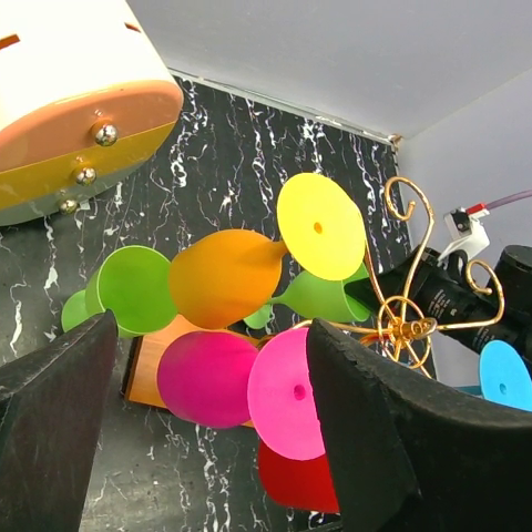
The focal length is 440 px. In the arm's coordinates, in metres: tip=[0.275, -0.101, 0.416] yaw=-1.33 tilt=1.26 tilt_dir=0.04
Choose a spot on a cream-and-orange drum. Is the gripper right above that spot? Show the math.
Cream-and-orange drum: at (37, 102)
Spot straight below the gripper: (23, 387)
Error right in the image ≈ -0.052 m (measured in the arm's xy plane; from this camera angle, the point appears right of the landing spot)
Error up in the image ≈ 0.183 m
Image right, in the arm's axes = (cos(yaw), sin(yaw)) = (cos(-1.33), sin(-1.33)) = (0.238, -0.971)
Image up, in the arm's axes = (-sin(yaw), cos(yaw)) = (0.971, 0.238)
Move = error right × image right + error up × image up = -0.052 × (0.238, -0.971) + 0.183 × (0.971, 0.238) = (0.165, 0.094) m
Target = tip + move = (0.275, -0.101) + (0.165, 0.094) = (0.440, -0.007) m
Length of the move = √(0.165² + 0.094²) = 0.190 m
Lined up (within 0.02 m)? 0.190 ≥ 0.02, so no
